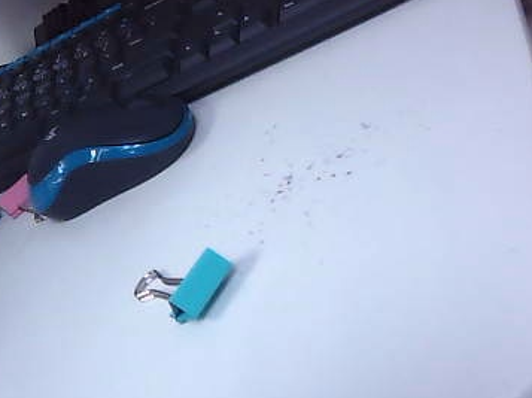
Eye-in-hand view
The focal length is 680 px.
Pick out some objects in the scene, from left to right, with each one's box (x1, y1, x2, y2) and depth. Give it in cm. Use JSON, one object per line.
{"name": "black computer mouse", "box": [28, 97, 195, 221], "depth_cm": 33.8}
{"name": "teal binder clip", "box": [134, 247, 232, 323], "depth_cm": 24.2}

